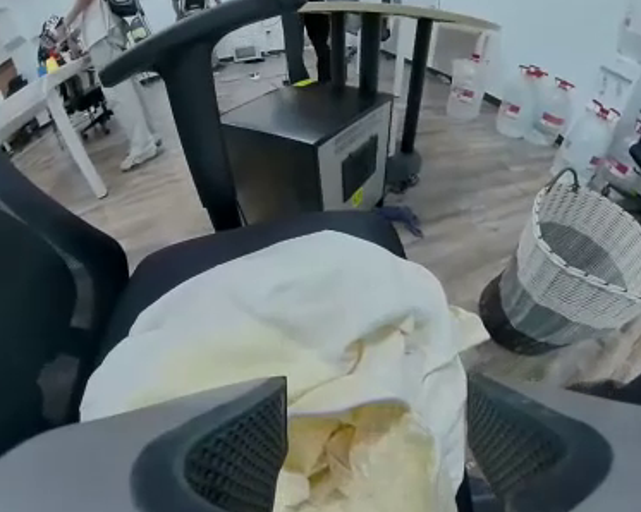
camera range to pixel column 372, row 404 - 203 millimetres
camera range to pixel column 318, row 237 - 350 millimetres
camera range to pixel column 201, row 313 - 301 millimetres
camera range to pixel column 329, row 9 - 611 millimetres
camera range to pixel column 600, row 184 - 1193 millimetres
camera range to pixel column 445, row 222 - 1157 millimetres
